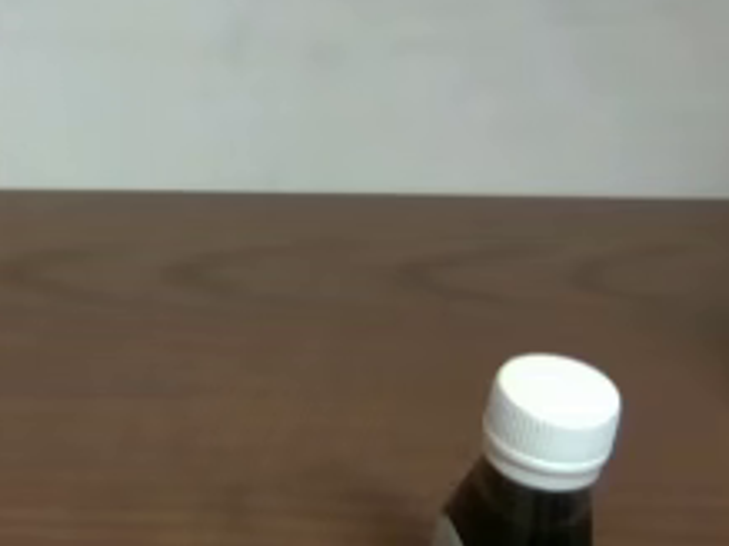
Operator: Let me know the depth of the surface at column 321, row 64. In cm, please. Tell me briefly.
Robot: Maybe 60.4 cm.
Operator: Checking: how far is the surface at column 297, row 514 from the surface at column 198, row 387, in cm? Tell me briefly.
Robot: Close to 8.8 cm.
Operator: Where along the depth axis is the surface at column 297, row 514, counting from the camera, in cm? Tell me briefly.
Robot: About 38.3 cm from the camera.
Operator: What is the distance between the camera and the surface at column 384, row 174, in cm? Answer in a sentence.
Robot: It's about 64.2 cm away.
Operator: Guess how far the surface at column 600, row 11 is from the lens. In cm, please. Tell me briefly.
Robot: Depth: 62.4 cm.
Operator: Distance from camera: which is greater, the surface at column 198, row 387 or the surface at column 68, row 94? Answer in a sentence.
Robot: The surface at column 68, row 94 is deeper.
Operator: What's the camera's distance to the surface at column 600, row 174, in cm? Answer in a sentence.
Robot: I'd say 67.0 cm.
